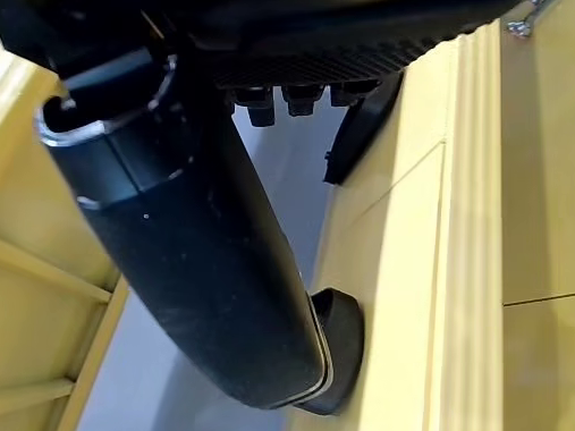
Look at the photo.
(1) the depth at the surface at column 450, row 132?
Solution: From the look of it, the surface at column 450, row 132 is 245 millimetres from the camera.
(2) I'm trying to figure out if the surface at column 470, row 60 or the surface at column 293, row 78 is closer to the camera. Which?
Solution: The surface at column 470, row 60 and the surface at column 293, row 78 differ in depth, and the closer of them is the surface at column 293, row 78.
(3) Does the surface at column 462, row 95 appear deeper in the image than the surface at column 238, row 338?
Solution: yes
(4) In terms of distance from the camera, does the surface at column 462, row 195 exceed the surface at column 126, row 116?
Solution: yes
